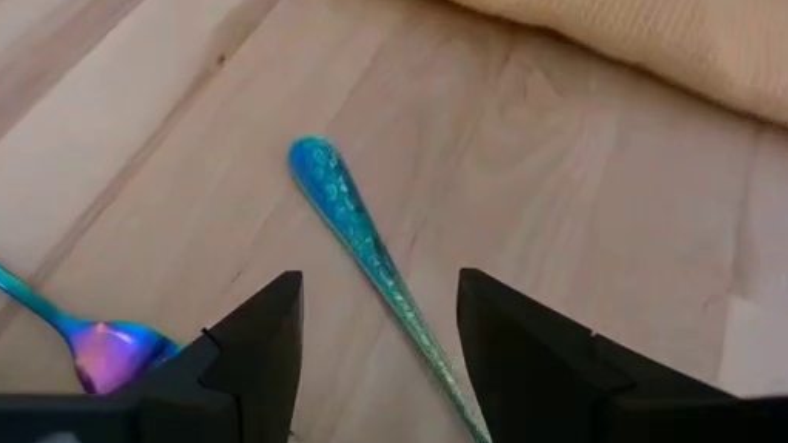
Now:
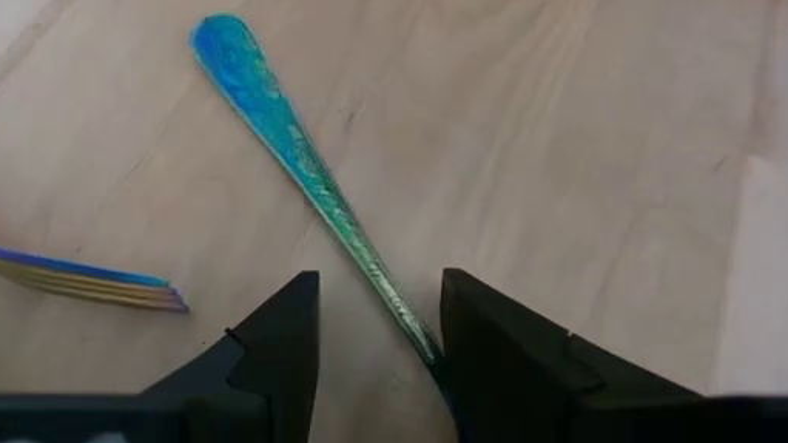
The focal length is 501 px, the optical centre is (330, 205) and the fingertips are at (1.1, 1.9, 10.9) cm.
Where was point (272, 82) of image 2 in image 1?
[354, 197]
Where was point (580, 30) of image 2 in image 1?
[597, 172]
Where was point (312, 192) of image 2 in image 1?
[391, 298]
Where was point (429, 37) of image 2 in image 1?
[475, 171]
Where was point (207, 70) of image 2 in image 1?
[301, 184]
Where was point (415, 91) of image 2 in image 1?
[466, 219]
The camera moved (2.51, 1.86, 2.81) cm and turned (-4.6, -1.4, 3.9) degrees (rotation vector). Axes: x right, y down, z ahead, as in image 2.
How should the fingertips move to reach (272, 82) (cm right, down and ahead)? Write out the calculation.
Same point in image 1: (354, 197)
Lens distortion: small
Without the rotation = (354, 197) rotated by (4.6, 1.4, -3.9) degrees = (364, 155)
Parallax in x = 364 - 272 = 92 px
Pixels from centre = 364 - 330 = 34 px
Depth = (focal length × move right - pixels from centre × move ahead) / parallax = (501 × 2.51 - 34 × 2.81) / 92 = (1257.51 - 95.54) / 92 = 1161.97 / 92 = 12.6 cm
Right of the camera = (x - centre x) × depth / focal length = (272 - 330) × 12.6 / 501 = -1.5 cm
Down from the camera = (y - centre y) × depth / focal length = (82 - 205) × 12.6 / 501 = -3.1 cm
From the fingertips = (right, down, depth) - fingertips = (-1.5, -3.1, 12.6) - (1.1, 1.9, 10.9) = (-2.6, -5.0, 1.7) cm
Between the fingers? no
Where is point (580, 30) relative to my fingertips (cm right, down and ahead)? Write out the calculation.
Same point in image 1: (597, 172)
Lens distortion: small
Without the rotation = (597, 172) rotated by (4.6, 1.4, -3.9) degrees = (611, 112)
Parallax in y = 112 - 30 = 82 px
Pixels from centre = 112 - 205 = -93 px
Depth = (focal length × move down - pixels from centre × move ahead) / parallax = (501 × 1.86 - (-93) × 2.81) / 82 = (931.86 - (-261.33)) / 82 = 1193.19 / 82 = 14.6 cm
Right of the camera = (x - centre x) × depth / focal length = (580 - 330) × 14.6 / 501 = 7.3 cm
Down from the camera = (y - centre y) × depth / focal length = (30 - 205) × 14.6 / 501 = -5.1 cm
From the fingertips = (right, down, depth) - fingertips = (7.3, -5.1, 14.6) - (1.1, 1.9, 10.9) = (6.2, -7.0, 3.7) cm
Between the fingers? no
